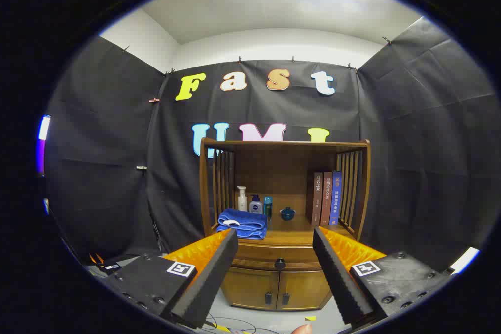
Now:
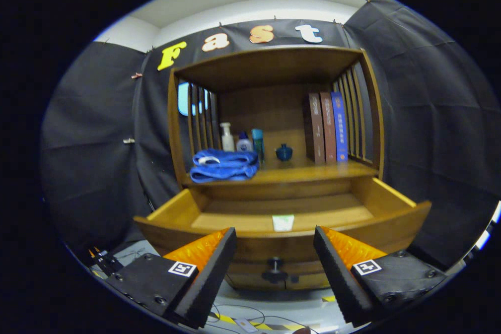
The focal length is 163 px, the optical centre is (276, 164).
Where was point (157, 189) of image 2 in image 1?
[163, 215]
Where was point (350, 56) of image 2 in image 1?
[354, 148]
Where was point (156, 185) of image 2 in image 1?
[163, 212]
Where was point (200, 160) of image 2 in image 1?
[225, 221]
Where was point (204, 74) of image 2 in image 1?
[229, 144]
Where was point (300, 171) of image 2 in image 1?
[299, 235]
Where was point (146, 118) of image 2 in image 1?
[161, 148]
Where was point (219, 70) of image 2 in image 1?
[243, 146]
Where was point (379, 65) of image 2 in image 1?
[383, 124]
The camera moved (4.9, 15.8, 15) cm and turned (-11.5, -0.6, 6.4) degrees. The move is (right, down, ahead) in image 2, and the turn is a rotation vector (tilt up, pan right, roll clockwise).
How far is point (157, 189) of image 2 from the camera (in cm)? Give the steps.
In image 1: (163, 215)
Lens distortion: too large to triangulate
Depth by eye: about 105.3 cm
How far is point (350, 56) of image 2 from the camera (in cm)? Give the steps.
In image 1: (354, 148)
Lens distortion: too large to triangulate
Depth by eye: about 32.5 cm
